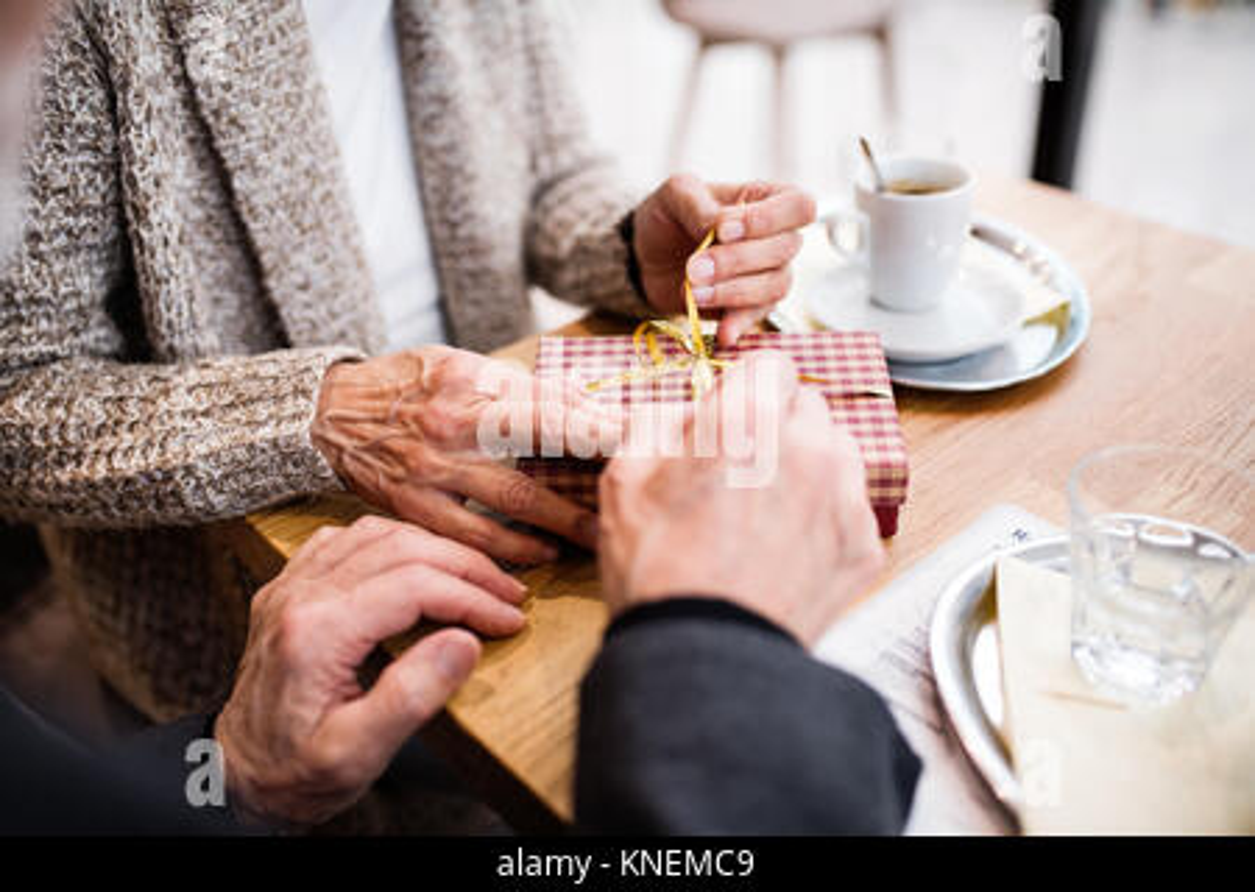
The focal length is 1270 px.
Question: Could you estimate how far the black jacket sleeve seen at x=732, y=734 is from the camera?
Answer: 48.4 centimeters

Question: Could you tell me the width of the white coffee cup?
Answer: 7.9 centimeters

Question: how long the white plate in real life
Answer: 13.3 centimeters

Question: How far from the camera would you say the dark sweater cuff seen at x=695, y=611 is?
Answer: 50.6 centimeters

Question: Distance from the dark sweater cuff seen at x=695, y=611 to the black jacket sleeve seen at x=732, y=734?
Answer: 5.1 centimeters

